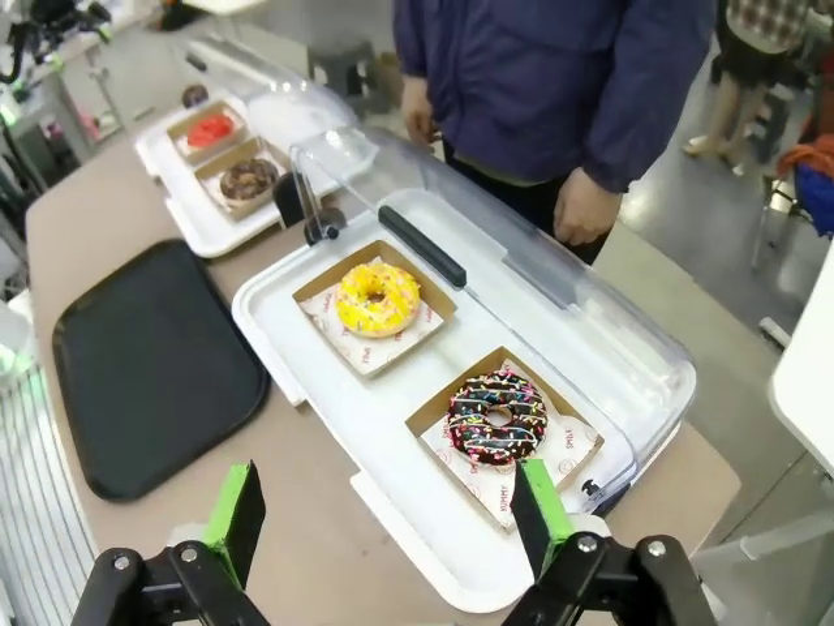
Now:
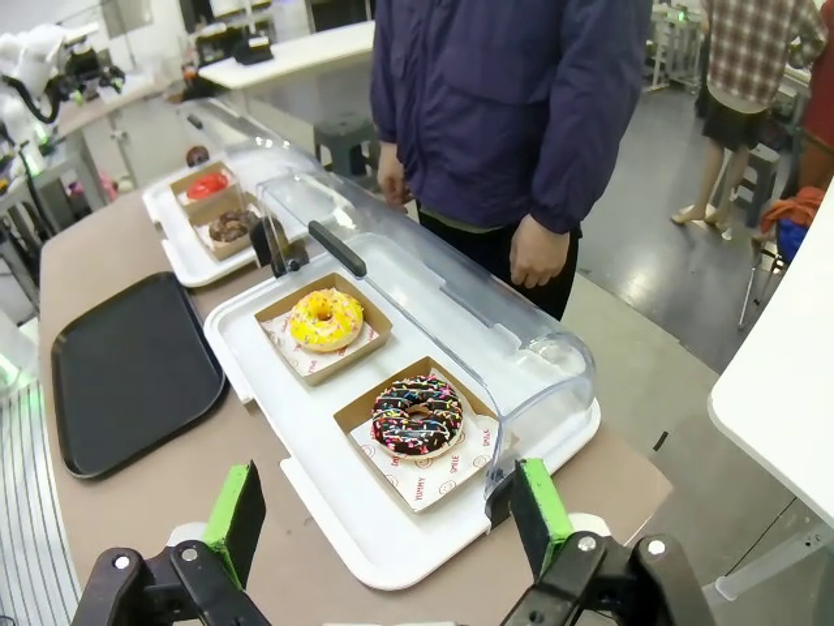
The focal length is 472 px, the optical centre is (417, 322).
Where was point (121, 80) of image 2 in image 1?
[107, 23]
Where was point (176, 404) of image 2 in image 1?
[211, 406]
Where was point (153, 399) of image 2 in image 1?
[182, 400]
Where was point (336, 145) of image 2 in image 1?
[333, 67]
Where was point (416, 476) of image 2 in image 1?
[498, 484]
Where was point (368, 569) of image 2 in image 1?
[460, 593]
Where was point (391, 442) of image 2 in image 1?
[475, 453]
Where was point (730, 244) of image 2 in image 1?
[741, 179]
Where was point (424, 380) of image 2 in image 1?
[503, 377]
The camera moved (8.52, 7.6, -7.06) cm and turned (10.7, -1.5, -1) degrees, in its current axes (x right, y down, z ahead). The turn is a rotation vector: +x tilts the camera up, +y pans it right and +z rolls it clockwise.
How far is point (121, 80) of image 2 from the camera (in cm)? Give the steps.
Match in image 1: (107, 23)
Lens distortion: too large to triangulate
Depth by eye: about 76.4 cm
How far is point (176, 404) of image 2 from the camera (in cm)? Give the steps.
Match in image 1: (211, 406)
Lens distortion: too large to triangulate
Depth by eye: about 54.2 cm
